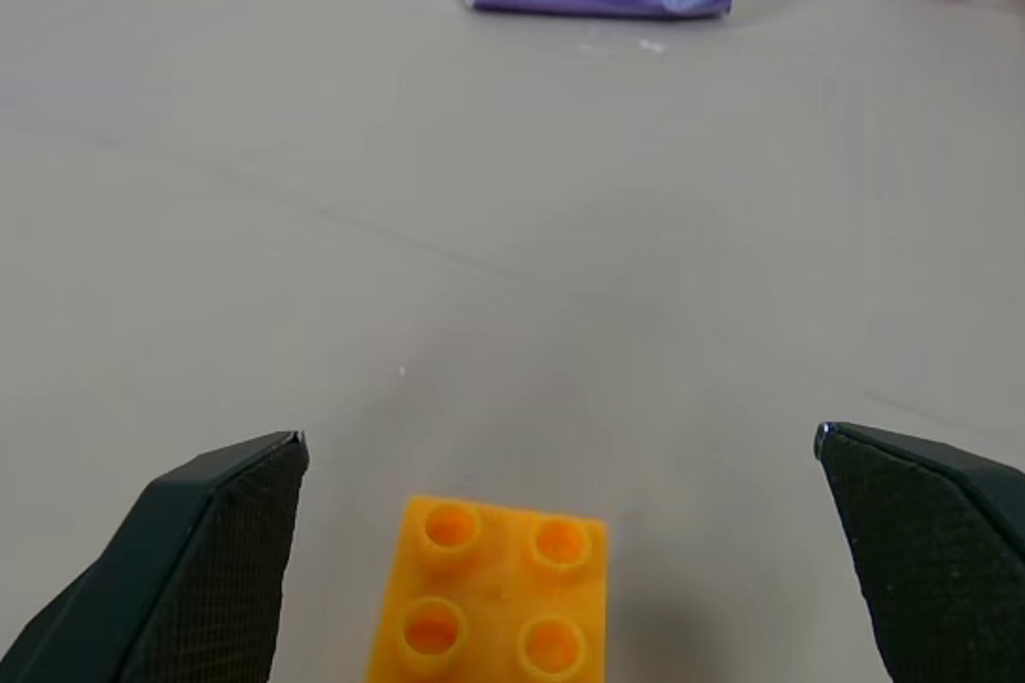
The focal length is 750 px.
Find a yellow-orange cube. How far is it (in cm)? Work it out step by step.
Position in the image: (490, 640)
Opposite edges: (377, 631), (606, 663)
Size in the image = √((606 − 377)² + (663 − 631)²) = 231 px
Real size ≈ 3.4 cm
Depth = focal length × real size ÷ size in the image = 750 × 3.4 ÷ 231 = 11.0 cm
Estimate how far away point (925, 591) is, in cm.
7.7
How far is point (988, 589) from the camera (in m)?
0.067
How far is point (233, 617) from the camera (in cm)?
7.4
